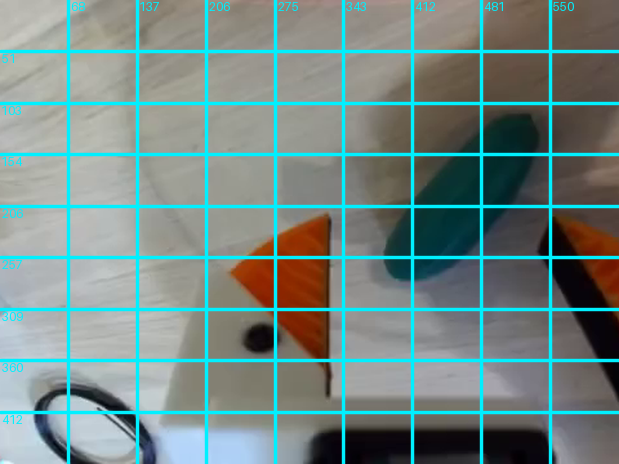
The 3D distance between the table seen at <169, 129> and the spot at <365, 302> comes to 13.8 cm.
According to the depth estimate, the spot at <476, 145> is 19.0 cm from the camera.
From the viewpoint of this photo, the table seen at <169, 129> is 24.8 cm away.
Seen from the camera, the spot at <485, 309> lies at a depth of 23.1 cm.
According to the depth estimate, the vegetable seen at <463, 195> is 18.8 cm from the camera.
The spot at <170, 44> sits 23.4 cm from the camera.
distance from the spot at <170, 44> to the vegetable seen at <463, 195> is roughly 15.8 cm
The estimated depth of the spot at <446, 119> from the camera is 20.8 cm.
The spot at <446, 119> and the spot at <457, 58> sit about 2.5 cm from each other.
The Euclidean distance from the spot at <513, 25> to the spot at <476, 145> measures 5.1 cm.
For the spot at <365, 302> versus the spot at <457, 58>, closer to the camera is the spot at <457, 58>.
